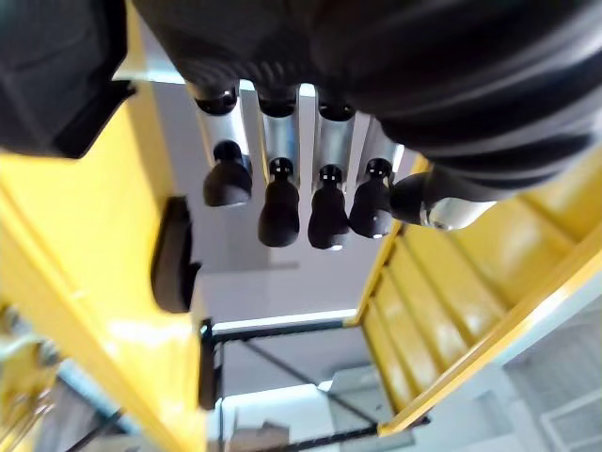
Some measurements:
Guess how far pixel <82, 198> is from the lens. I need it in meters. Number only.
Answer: 0.261
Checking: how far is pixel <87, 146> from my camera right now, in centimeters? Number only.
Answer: 25.2
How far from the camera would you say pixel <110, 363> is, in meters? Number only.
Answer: 0.325
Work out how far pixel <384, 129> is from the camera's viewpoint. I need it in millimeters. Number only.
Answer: 66
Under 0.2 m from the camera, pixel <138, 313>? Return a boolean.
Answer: False
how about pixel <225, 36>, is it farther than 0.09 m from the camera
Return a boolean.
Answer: False
